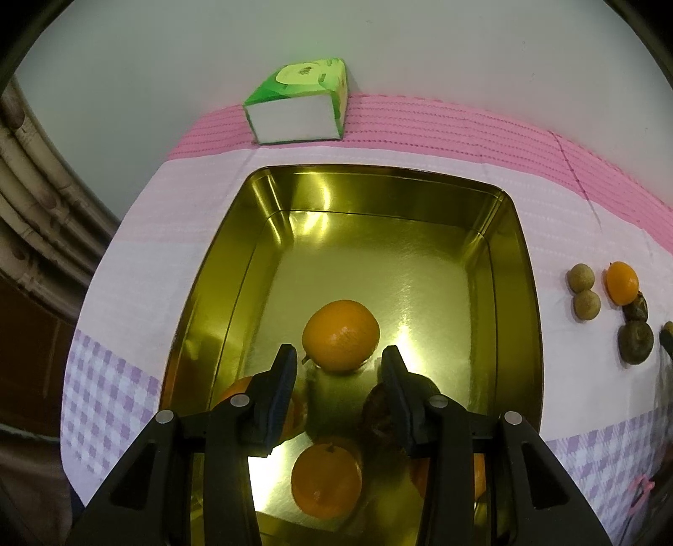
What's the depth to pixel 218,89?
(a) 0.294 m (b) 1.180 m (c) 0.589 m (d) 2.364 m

(a) 0.294 m

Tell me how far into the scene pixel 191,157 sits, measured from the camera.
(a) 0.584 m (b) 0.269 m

(b) 0.269 m

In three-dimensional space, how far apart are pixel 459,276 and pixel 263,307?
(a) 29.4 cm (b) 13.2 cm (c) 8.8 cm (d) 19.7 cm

(b) 13.2 cm

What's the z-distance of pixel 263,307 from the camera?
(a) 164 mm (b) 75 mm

(a) 164 mm

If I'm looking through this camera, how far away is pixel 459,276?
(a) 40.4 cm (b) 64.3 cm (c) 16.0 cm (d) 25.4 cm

(c) 16.0 cm

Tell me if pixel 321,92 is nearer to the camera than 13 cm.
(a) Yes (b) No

(b) No

